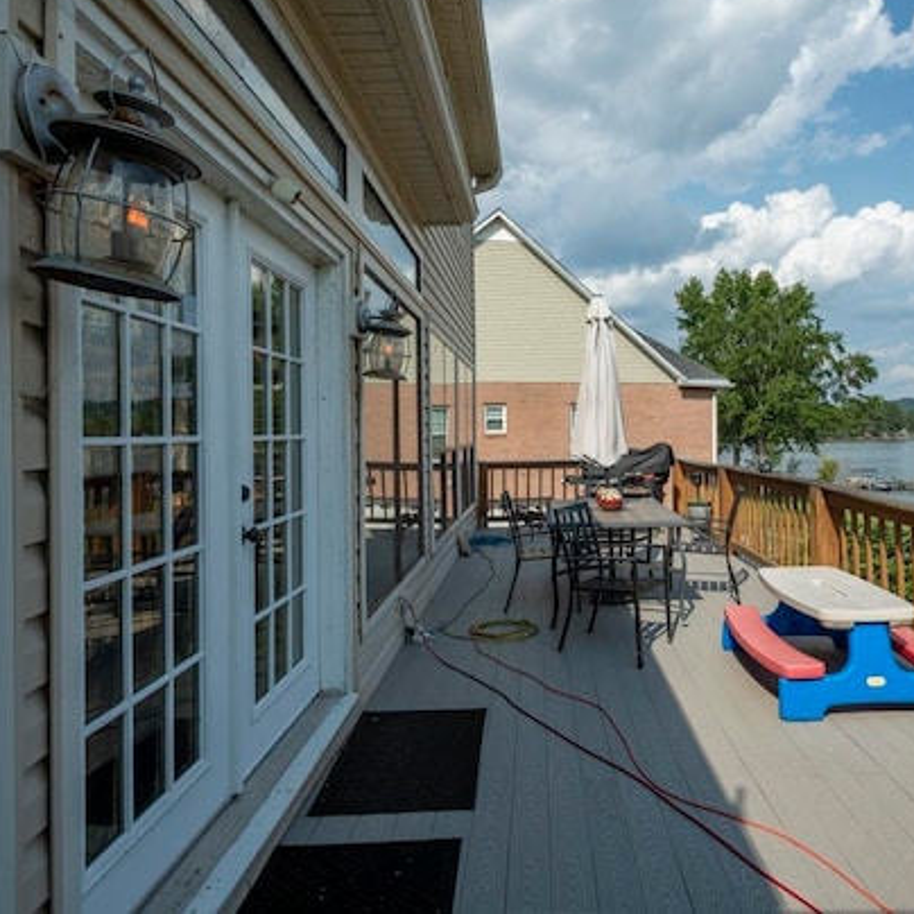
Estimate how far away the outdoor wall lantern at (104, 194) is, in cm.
110.9
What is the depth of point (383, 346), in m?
3.441
